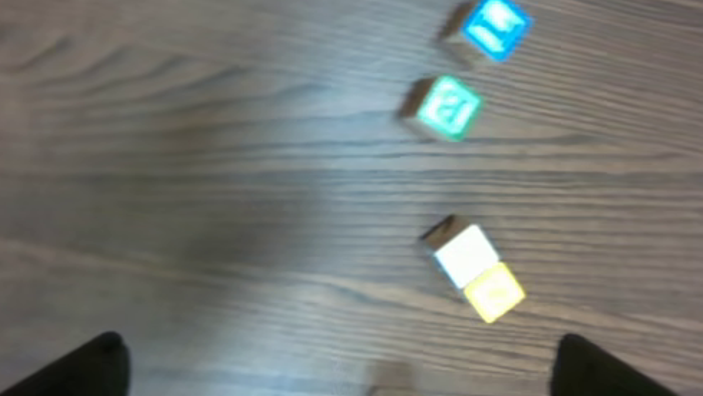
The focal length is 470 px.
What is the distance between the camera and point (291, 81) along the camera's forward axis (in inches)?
11.02

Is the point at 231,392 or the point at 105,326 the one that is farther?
the point at 231,392

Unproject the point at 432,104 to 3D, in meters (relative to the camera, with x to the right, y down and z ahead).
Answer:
(0.046, -0.053, 0.267)

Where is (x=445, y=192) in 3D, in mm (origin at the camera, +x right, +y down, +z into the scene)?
(61, -3, 308)

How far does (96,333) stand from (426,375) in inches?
8.59

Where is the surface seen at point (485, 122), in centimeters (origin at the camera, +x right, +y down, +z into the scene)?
(8.7, -4.9, 30.6)

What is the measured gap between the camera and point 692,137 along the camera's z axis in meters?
0.334

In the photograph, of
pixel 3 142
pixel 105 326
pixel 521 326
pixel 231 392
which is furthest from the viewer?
pixel 521 326

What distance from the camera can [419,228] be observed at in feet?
1.013

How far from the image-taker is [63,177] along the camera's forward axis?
0.265m

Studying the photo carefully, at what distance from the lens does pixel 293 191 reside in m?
0.290

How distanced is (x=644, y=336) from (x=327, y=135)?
280mm

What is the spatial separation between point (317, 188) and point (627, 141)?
0.216 meters

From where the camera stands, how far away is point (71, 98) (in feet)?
0.850

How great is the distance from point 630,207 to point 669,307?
0.087 metres

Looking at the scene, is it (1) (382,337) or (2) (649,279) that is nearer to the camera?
(1) (382,337)

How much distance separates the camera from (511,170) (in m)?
0.314

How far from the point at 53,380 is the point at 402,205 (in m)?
0.248

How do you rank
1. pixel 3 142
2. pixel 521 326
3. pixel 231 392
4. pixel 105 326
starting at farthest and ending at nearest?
pixel 521 326, pixel 231 392, pixel 105 326, pixel 3 142

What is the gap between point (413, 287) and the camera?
0.314 m

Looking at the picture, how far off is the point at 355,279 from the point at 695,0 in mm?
295

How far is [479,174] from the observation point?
0.310 metres

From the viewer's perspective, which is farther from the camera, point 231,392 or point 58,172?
point 231,392
